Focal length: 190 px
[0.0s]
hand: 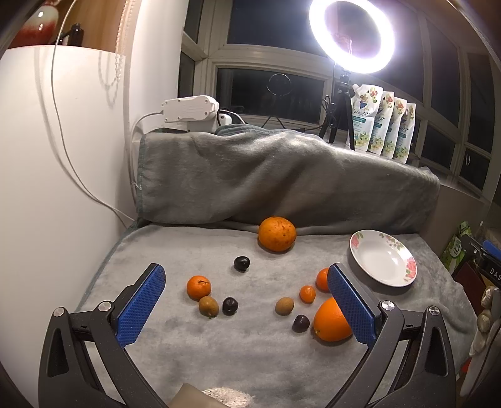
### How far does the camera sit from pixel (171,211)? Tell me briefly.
Looks like 0.390 m.

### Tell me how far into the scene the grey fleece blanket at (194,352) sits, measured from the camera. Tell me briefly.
About 0.185 m.

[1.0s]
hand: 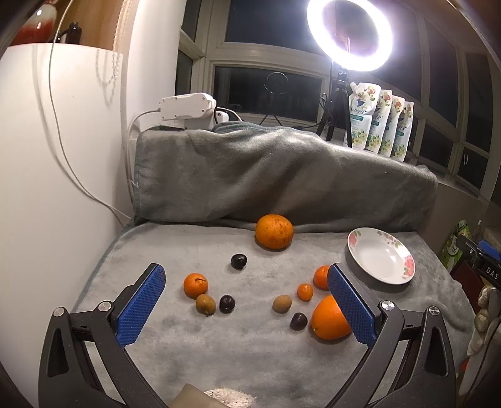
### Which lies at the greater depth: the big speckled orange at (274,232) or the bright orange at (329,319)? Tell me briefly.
The big speckled orange is deeper.

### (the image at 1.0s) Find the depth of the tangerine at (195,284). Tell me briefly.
The tangerine at (195,284) sits about 0.253 m away.

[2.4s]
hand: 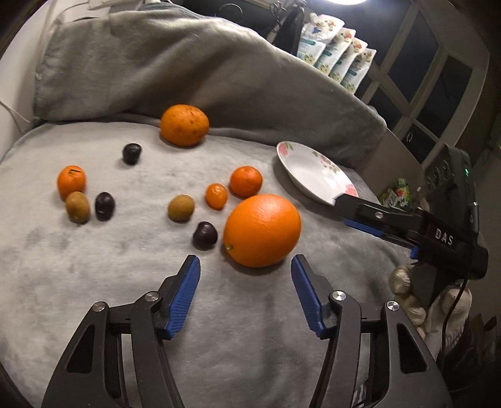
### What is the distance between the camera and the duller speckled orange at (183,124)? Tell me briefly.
Close to 0.238 m.

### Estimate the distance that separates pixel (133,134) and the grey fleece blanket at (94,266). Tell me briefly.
~0.213 m

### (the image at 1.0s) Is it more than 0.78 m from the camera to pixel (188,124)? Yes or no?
No

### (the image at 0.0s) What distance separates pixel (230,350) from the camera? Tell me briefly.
It's about 0.193 m away.

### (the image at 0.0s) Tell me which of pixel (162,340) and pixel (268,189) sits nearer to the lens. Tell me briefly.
Pixel (162,340).

